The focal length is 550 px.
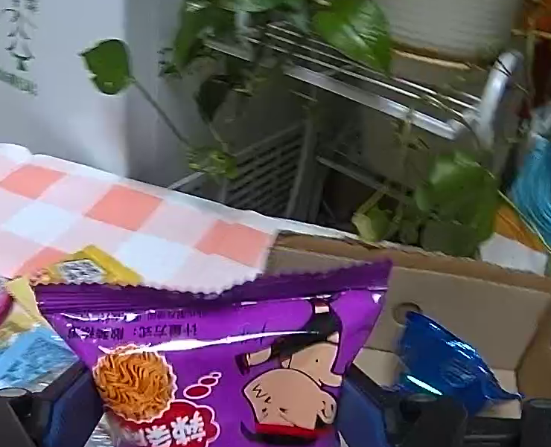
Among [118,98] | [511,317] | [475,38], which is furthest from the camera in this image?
[118,98]

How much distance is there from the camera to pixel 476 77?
404 mm

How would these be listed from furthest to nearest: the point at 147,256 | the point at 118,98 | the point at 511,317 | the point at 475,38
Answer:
the point at 118,98
the point at 147,256
the point at 475,38
the point at 511,317

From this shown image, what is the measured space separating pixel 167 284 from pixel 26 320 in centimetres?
11.6

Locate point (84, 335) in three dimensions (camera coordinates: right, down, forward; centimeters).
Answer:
(-4.3, 2.6, 12.0)

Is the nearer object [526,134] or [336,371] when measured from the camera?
[336,371]

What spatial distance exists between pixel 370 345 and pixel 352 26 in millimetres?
213

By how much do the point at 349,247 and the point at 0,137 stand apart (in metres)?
0.57

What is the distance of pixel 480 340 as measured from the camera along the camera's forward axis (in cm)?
35.4

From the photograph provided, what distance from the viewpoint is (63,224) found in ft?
1.53

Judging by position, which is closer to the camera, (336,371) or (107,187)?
(336,371)

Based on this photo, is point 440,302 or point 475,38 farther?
point 475,38

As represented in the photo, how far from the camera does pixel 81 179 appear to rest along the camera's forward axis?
533mm

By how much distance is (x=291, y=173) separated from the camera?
81.9cm

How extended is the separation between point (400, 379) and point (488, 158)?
0.18 metres

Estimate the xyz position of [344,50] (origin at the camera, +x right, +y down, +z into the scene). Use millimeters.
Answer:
(46, -111, 346)

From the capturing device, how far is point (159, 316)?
0.12m

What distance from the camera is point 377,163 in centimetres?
70.8

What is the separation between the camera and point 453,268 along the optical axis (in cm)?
33.3

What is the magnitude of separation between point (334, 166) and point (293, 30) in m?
0.32

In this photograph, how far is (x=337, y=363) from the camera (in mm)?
125

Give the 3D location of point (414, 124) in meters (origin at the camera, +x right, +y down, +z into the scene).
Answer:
(0.096, -0.068, 0.370)

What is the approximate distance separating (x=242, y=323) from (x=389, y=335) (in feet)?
0.83
